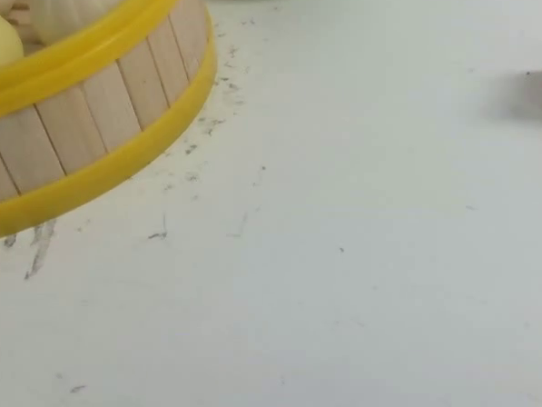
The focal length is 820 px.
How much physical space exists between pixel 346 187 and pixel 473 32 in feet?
0.41

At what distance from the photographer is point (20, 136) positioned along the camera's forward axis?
320 mm

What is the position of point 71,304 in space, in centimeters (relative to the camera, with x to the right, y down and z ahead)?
(-7.1, 3.7, 30.8)

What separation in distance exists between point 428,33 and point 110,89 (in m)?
0.16

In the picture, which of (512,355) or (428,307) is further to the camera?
(428,307)

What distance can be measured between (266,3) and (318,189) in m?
0.16

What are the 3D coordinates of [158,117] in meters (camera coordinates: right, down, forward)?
(-0.048, -0.037, 0.361)

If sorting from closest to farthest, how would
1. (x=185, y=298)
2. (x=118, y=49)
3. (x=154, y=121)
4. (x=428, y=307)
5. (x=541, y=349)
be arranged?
(x=541, y=349), (x=428, y=307), (x=185, y=298), (x=118, y=49), (x=154, y=121)

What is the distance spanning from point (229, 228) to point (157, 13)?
94mm

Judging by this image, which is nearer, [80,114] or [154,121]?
[80,114]

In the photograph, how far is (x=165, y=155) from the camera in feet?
1.20

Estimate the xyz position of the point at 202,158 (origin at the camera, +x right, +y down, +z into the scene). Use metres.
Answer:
(-0.029, -0.019, 0.360)

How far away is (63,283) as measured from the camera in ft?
1.04

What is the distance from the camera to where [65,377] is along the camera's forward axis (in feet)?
0.93

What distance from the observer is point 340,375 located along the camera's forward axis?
26.0cm

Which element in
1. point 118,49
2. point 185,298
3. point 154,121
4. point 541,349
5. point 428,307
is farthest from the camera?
point 154,121

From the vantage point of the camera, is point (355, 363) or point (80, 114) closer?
point (355, 363)

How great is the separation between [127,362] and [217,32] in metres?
0.21

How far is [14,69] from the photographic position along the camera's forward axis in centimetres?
30.9

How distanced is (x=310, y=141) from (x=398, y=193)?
0.05 m

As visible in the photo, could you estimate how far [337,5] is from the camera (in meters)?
0.44

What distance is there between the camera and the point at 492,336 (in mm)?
258

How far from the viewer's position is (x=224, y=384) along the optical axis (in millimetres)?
267
